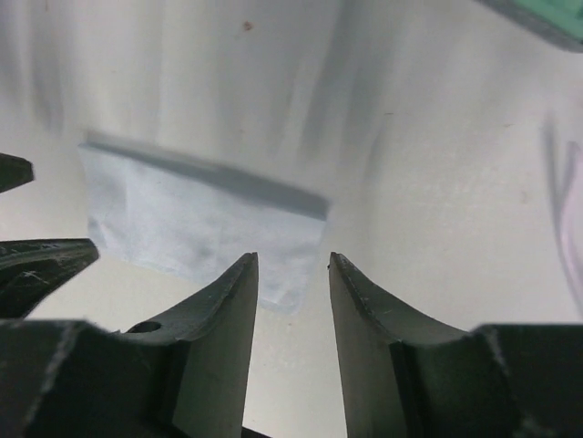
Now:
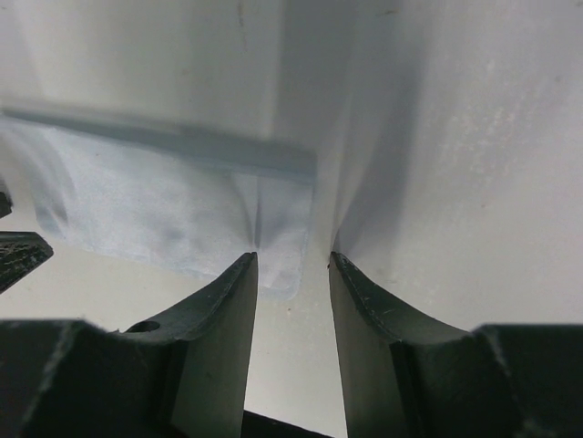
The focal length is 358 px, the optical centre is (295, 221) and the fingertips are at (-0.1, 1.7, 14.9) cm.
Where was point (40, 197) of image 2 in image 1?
[94, 211]
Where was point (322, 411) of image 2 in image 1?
[319, 427]
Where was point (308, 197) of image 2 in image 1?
[318, 232]
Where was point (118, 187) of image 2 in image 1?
[167, 210]
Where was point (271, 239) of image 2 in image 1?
[284, 263]
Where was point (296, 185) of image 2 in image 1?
[310, 220]
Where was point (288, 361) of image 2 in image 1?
[285, 374]
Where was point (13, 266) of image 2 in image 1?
[68, 270]
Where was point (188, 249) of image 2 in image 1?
[214, 266]
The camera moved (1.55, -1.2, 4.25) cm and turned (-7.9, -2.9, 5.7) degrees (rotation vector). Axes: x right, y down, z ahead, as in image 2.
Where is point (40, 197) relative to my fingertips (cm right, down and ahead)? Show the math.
In image 1: (94, 211)
Lens distortion: small
With the camera's turn undone = (94, 211) rotated by (7.9, 2.9, -5.7) degrees = (113, 181)
Disparity in x = 113 - 40 = 73 px
Pixels from centre = 113 - 295 = -182 px
Depth = (focal length · move right - pixels from centre · move ahead) / disparity = (358 · 1.55 - (-182) · 4.25) / 73 = (554.9 - (-773.5)) / 73 = 1328.4 / 73 = 18.2 cm
Right of the camera ≈ -13.2 cm
Down from the camera ≈ -1.2 cm
From the fingertips = (right, down, depth) - fingertips = (-13.2, -1.2, 18.2) - (-0.1, 1.7, 14.9) = (-13.1, -2.9, 3.3) cm
Would the fingertips close on that exact spot? no
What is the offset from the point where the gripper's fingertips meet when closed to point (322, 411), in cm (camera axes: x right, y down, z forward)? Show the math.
In image 1: (319, 427)
Lens distortion: small
With the camera's turn undone = (319, 427) rotated by (7.9, 2.9, -5.7) degrees = (352, 363)
Disparity in y = 363 - 411 = -48 px
Pixels from centre = 363 - 221 = 142 px
Depth = (focal length · move down - pixels from centre · move ahead) / disparity = (358 · (-1.2) - 142 · 4.25) / (-48) = (-429.6 - 603.5) / (-48) = -1033.1 / (-48) = 21.5 cm
Right of the camera ≈ 1.6 cm
Down from the camera ≈ 11.6 cm
From the fingertips = (right, down, depth) - fingertips = (1.6, 11.6, 21.5) - (-0.1, 1.7, 14.9) = (1.7, 9.9, 6.6) cm
Would the fingertips close on that exact spot? no
